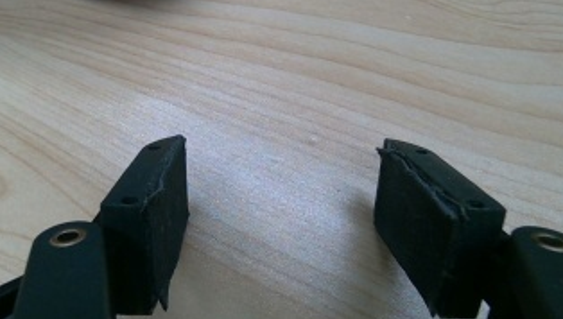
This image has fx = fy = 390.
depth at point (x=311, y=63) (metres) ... 0.136
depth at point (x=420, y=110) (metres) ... 0.130
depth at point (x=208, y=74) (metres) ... 0.131
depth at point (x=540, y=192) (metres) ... 0.118
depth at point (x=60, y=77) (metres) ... 0.126
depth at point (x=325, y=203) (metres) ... 0.111
